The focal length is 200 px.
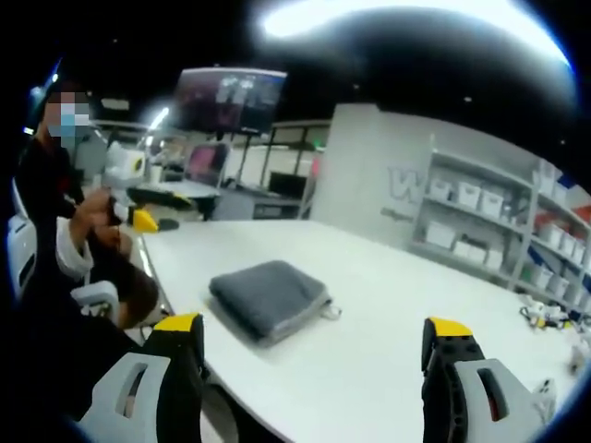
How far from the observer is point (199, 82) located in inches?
26.60

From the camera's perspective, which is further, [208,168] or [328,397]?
[208,168]

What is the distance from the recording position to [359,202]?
9.902ft

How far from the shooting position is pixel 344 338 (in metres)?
0.304

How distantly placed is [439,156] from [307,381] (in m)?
2.586

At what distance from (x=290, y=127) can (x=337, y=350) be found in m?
4.687

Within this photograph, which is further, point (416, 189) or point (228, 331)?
point (416, 189)

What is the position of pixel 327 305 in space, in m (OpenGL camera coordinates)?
(0.039, -0.158, -0.379)

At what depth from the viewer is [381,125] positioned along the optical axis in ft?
8.868

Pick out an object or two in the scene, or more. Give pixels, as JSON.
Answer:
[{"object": "person", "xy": [55, 212]}, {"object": "white chair", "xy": [93, 293]}]

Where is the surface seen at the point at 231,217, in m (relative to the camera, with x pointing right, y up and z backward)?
(-1.113, 0.170, -2.690)

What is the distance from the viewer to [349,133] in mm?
2930

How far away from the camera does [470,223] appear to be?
2078 mm

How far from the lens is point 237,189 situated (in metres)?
2.858

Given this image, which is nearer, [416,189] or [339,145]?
[416,189]

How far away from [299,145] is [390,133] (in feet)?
6.772

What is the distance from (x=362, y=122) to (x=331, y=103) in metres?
0.828

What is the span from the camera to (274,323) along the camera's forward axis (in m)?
0.248
